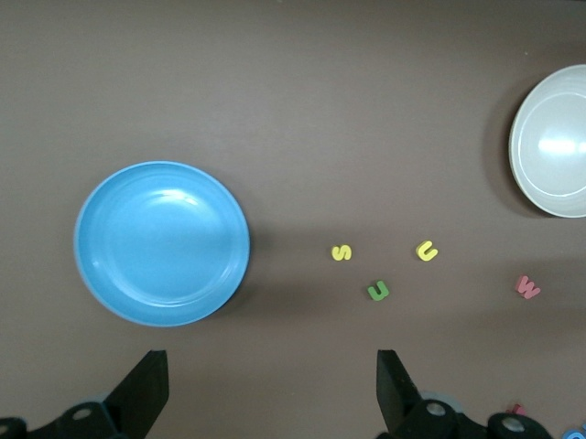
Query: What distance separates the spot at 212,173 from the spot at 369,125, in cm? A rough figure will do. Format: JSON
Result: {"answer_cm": 21}
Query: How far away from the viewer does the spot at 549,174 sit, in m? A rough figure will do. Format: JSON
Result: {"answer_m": 0.48}
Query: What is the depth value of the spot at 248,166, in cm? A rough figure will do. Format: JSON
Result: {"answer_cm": 44}
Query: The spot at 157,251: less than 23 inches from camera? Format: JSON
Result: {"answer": true}
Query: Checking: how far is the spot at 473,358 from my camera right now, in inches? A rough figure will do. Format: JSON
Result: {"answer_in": 20}
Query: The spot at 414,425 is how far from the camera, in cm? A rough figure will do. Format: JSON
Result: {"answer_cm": 10}
